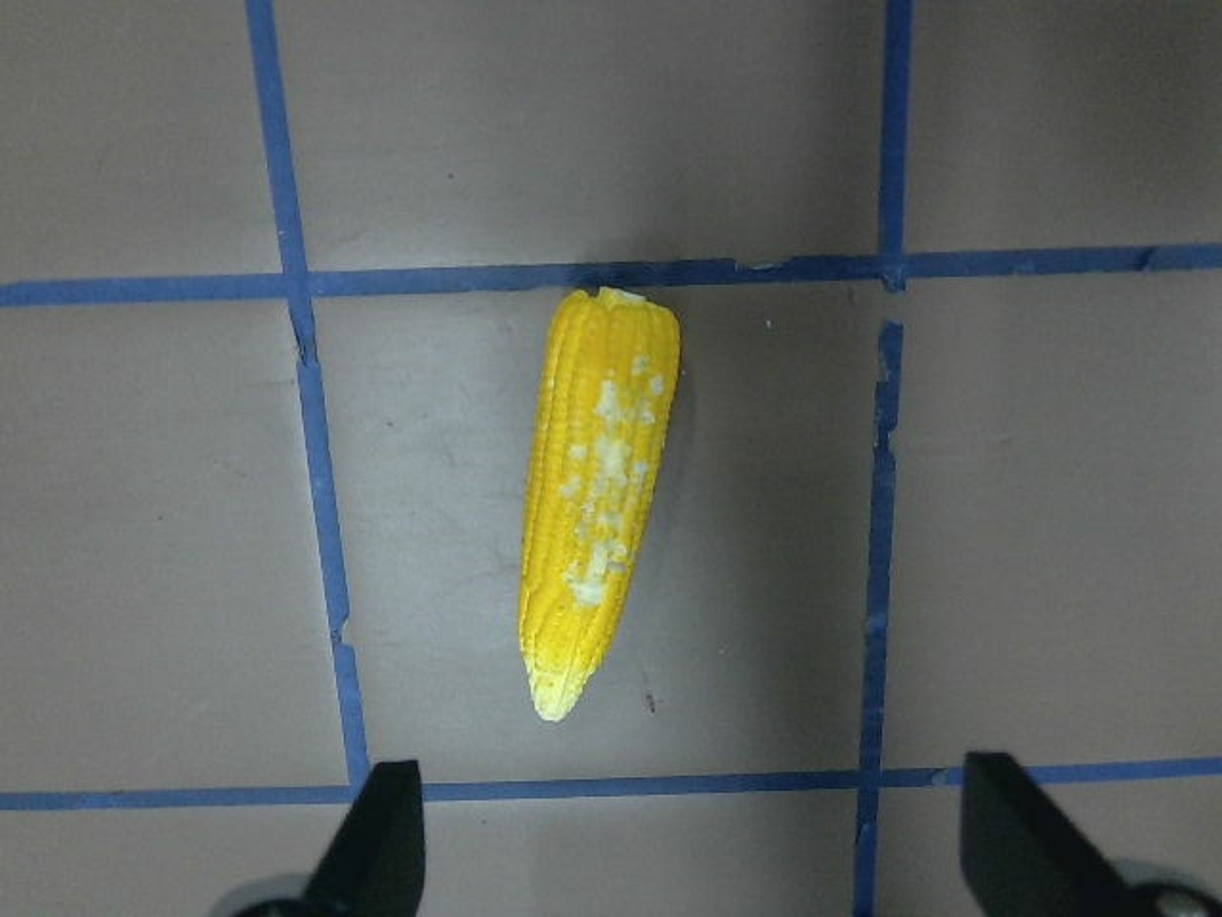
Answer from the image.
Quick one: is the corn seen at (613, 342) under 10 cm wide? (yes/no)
Yes
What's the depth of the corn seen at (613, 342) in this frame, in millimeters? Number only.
302
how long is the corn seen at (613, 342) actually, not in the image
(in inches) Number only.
6.6
